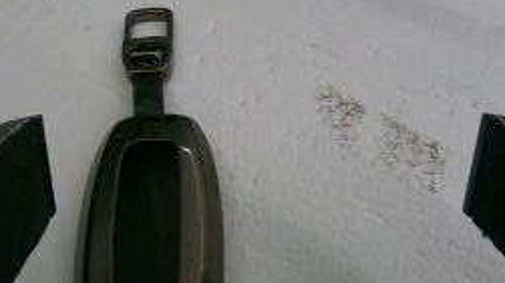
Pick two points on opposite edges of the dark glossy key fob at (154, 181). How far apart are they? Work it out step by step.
True size: about 3.8 cm
Edges: (89, 181), (218, 181)
Apparent size = 218 - 89 = 129 px
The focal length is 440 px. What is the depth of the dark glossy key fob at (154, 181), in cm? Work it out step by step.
Depth = focal length * true size / apparent size = 440 * 3.8 / 129 = 13.0 cm
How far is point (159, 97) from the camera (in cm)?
15.5
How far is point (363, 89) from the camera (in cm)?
17.0
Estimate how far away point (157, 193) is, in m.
0.131
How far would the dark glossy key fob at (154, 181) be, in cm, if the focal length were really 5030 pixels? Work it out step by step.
Depth = focal length * true size / apparent size = 5030 * 3.8 / 129 = 148.2 cm
